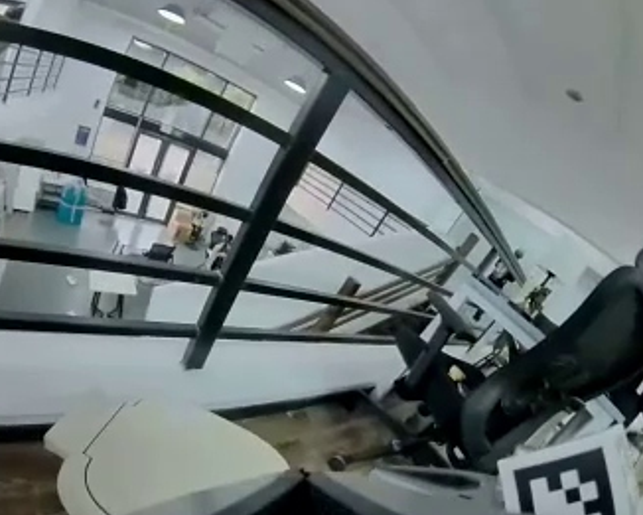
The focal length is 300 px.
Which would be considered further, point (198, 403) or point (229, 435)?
point (198, 403)

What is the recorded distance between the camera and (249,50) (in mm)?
5386

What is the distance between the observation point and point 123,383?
60.2 centimetres

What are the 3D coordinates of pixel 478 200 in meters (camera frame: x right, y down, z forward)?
(0.592, -0.232, 1.102)

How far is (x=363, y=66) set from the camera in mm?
574

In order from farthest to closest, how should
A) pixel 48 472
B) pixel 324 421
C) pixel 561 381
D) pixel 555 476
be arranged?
pixel 324 421, pixel 561 381, pixel 48 472, pixel 555 476

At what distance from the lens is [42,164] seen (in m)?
0.361

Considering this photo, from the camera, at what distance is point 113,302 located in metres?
3.862

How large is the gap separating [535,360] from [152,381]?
984 mm

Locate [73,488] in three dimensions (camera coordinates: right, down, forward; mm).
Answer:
(-255, 225, 185)

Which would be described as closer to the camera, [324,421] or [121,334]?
[121,334]

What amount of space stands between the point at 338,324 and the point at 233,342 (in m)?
2.383

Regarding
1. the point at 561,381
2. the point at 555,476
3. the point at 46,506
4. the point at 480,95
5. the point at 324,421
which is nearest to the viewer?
the point at 555,476

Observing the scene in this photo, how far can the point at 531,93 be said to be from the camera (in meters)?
3.487

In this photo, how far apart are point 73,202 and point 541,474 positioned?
22.776 feet

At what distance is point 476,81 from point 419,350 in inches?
179.34

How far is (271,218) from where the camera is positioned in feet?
2.182

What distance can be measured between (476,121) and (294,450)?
16.086 ft

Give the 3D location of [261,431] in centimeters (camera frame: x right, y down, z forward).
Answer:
(-18.6, 54.3, 81.9)

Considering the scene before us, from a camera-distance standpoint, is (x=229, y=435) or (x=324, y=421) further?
(x=324, y=421)

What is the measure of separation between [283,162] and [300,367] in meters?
0.779

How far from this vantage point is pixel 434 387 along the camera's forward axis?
2.687 feet

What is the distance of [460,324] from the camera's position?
0.811 metres
